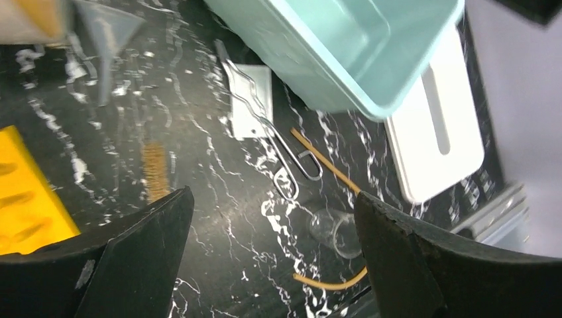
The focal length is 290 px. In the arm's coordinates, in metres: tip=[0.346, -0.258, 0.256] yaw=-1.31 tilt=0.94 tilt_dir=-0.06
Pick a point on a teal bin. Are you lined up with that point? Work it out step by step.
Teal bin: at (348, 49)
Spot straight below the gripper: (200, 174)
Error right in the picture ≈ 0.224 m
Error up in the picture ≈ 0.192 m
Picture right, in the arm's axes = (cos(yaw), sin(yaw)) = (cos(-1.31), sin(-1.31)) = (0.258, -0.966)
Picture up, in the arm's axes = (-sin(yaw), cos(yaw)) = (0.966, 0.258)
Move = error right × picture right + error up × picture up = 0.224 × (0.258, -0.966) + 0.192 × (0.966, 0.258) = (0.243, -0.167) m
Goal = tip + move = (0.346, -0.258) + (0.243, -0.167) = (0.589, -0.425) m
Length of the move = √(0.243² + (-0.167)²) = 0.295 m
Lined up (within 0.02 m)? 0.295 ≥ 0.02, so no
